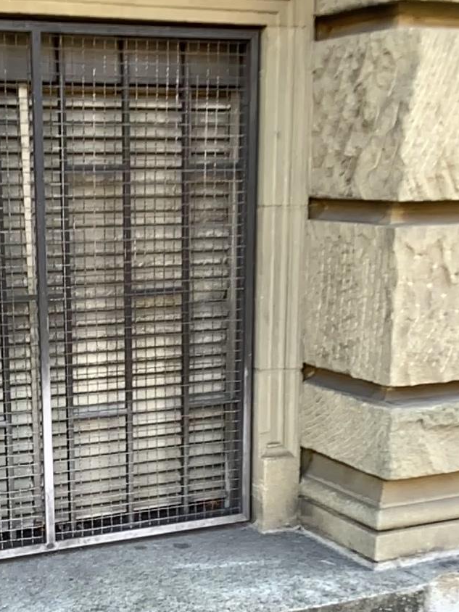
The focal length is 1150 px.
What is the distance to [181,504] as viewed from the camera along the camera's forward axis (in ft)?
12.2

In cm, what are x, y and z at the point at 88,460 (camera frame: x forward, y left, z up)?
(354, 44, -48)

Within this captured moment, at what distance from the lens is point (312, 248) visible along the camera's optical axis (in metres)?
3.49

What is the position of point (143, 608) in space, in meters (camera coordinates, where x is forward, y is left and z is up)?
(2.99, 0.23, -0.80)

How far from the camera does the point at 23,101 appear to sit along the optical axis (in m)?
3.27

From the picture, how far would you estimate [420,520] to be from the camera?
342cm

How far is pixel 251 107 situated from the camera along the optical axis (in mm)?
3513

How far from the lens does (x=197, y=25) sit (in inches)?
133

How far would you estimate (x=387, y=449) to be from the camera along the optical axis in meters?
3.31

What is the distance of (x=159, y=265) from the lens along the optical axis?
3.56m

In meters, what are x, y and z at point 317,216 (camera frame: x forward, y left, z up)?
(3.46, -0.26, 0.26)

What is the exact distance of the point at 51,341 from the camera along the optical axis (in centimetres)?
342
